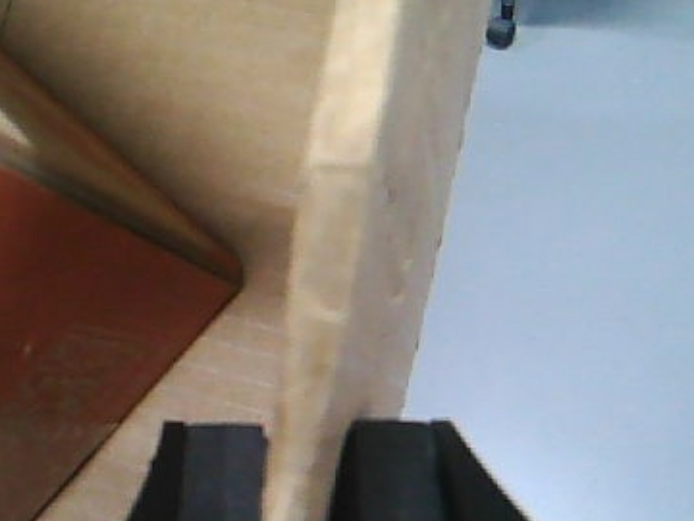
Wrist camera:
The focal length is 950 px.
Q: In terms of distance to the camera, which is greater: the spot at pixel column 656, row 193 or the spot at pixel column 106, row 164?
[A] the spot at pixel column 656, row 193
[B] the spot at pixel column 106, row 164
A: [A] the spot at pixel column 656, row 193
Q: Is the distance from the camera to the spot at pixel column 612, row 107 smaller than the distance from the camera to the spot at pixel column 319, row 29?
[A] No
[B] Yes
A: [A] No
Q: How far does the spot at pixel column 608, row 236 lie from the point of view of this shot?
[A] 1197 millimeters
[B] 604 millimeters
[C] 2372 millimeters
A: [A] 1197 millimeters
